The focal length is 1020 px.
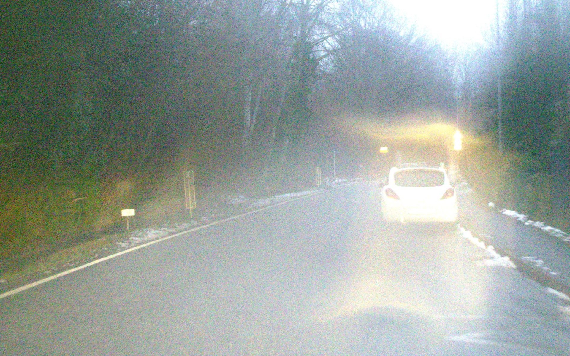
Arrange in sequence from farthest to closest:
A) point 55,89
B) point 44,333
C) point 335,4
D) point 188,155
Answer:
1. point 335,4
2. point 188,155
3. point 55,89
4. point 44,333

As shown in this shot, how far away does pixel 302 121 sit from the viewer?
59848 millimetres

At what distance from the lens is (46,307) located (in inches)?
429

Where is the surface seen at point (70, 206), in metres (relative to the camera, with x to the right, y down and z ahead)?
(-5.39, 0.81, 25.75)

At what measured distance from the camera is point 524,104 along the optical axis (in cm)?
3727

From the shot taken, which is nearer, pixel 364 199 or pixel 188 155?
pixel 364 199

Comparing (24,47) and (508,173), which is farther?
(508,173)

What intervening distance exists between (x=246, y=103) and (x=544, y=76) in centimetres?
1599

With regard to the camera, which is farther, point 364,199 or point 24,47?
point 364,199

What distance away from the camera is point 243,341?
8.79 meters

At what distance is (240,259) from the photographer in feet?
53.1

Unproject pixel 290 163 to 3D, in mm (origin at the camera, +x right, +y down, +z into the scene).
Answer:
(411, -643, 59552)

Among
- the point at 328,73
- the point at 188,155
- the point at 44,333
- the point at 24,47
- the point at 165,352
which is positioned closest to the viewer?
the point at 165,352

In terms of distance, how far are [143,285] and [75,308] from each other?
6.62 ft

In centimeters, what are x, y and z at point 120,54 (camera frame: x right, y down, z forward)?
(-387, -284, 2427)

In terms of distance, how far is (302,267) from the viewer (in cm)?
1475

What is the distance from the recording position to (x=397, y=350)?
8415 millimetres

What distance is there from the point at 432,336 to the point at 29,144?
13009 millimetres

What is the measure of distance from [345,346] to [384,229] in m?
13.8

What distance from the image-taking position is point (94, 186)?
85.1 feet

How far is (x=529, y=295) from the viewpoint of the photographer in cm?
1194

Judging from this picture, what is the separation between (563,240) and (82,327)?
1093 centimetres

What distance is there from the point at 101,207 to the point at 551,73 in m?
15.7
